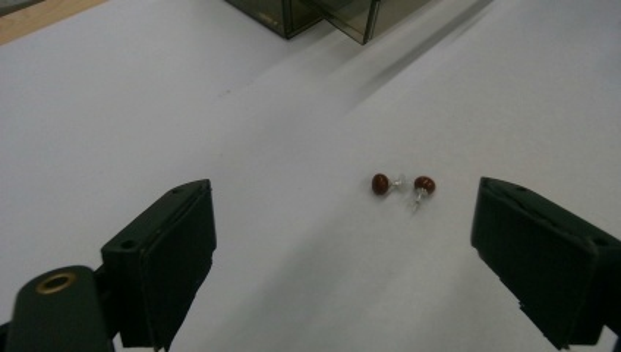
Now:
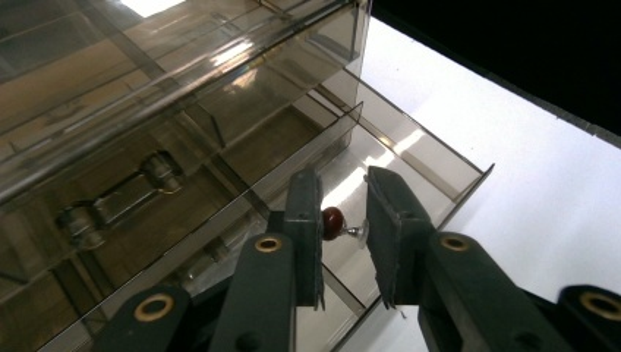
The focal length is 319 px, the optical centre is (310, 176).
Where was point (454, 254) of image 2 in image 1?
on the gripper
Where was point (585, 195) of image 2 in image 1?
out of view
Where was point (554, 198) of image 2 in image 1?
out of view
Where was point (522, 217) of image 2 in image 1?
out of view
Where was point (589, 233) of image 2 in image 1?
out of view
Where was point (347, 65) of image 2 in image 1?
out of view
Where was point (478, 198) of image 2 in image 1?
out of view
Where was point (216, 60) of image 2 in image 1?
out of view
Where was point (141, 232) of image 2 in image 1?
out of view
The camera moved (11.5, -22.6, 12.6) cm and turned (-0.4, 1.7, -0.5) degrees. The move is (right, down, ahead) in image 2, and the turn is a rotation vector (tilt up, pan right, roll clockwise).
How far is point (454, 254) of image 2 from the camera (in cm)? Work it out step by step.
Same point in image 1: it moves with the camera, so can't triangulate
Depth by eye ≈ 6.7 cm
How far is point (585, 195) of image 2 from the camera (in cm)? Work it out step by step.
Same point in image 1: out of view, so can't triangulate
Depth by eye ≈ 19.4 cm
